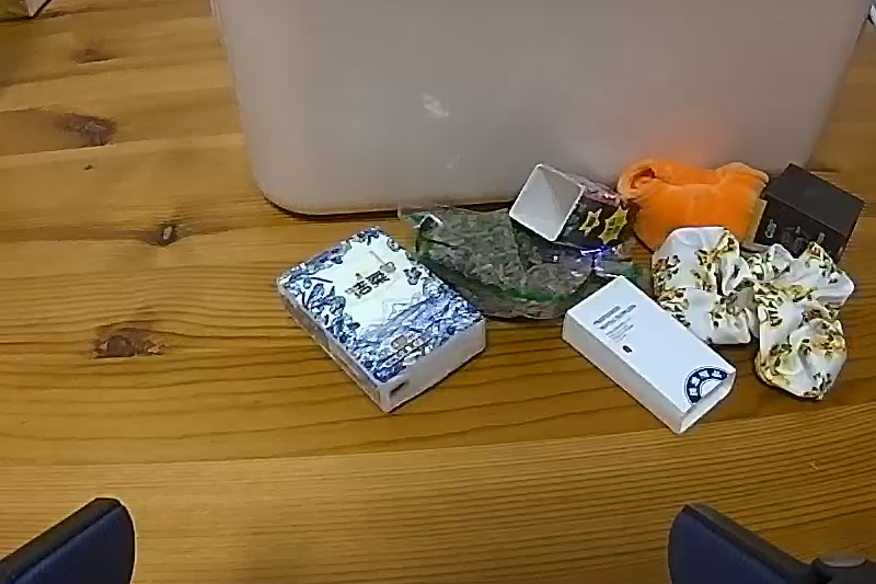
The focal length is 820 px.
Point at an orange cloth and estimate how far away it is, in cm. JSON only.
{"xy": [673, 193], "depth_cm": 32.4}
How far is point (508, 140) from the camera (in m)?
0.321
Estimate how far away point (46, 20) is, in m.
0.515
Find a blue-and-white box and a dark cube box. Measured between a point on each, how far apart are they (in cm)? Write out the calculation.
Blue-and-white box: at (362, 297), depth ~ 29.0 cm
Dark cube box: at (807, 208), depth ~ 31.6 cm
Difference across the image ~ 19.0 cm
Depth difference = 31.6 - 29.0 = 2.6 cm
Total distance = sqrt(difference across the image**2 + depth difference**2) = sqrt(19.0**2 + 2.6**2) = 19.2 cm
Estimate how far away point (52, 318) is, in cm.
31.4
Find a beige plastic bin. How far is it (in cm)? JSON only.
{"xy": [436, 15], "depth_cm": 27.2}
